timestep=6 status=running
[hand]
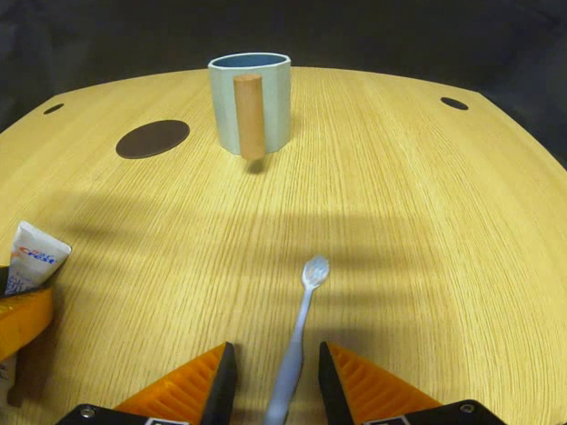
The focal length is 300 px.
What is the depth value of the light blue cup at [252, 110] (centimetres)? It's roughly 19.7 cm from the lens.
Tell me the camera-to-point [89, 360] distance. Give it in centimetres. It's about 12.1 cm away.
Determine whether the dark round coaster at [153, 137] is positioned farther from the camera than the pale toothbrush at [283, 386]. yep
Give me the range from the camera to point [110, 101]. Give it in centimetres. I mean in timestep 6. It's roughly 41.1 cm from the lens.
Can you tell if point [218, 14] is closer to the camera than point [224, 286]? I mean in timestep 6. nope
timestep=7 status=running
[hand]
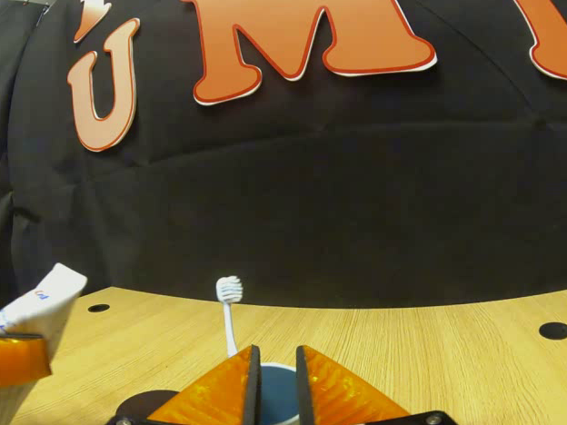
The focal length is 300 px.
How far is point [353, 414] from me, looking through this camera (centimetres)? Point [353, 414] sits about 7.7 cm away.
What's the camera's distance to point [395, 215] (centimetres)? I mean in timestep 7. Roughly 35.5 cm.
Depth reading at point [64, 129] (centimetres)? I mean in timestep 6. It's about 34.5 cm away.
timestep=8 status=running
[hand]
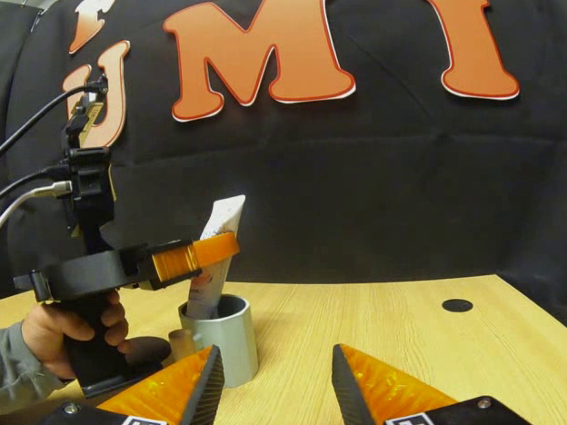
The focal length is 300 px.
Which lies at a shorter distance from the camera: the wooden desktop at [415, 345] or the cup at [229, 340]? It's the cup.
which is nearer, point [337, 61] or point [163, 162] Point [337, 61], it seems.
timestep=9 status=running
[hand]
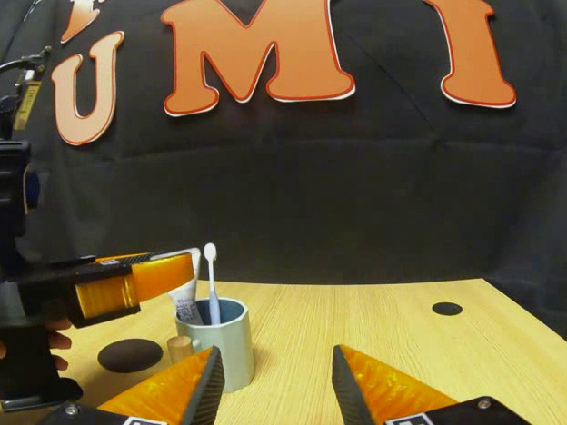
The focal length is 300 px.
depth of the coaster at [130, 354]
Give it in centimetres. It's roughly 27.5 cm from the lens.
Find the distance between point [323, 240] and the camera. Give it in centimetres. Roughly 50.5 cm.
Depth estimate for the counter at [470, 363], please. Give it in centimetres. The depth is 22.4 cm.
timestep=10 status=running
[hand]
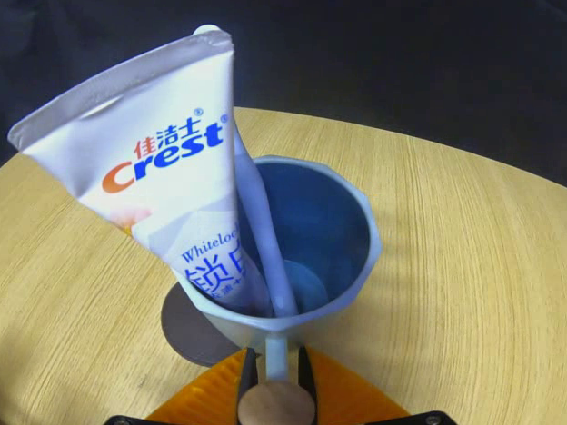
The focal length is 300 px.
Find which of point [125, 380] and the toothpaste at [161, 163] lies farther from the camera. Point [125, 380] is the farther one.
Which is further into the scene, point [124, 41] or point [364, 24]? Point [124, 41] is further.
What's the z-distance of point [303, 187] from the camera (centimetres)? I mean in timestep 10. The camera is 12.7 cm from point [303, 187].
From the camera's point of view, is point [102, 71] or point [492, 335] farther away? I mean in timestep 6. I think point [102, 71].
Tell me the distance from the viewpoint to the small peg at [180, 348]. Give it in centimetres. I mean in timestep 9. Maybe 18.7 cm.
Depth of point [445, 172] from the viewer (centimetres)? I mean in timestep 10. 27.5 cm.
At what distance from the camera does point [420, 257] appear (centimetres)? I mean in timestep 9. Approximately 47.6 cm.
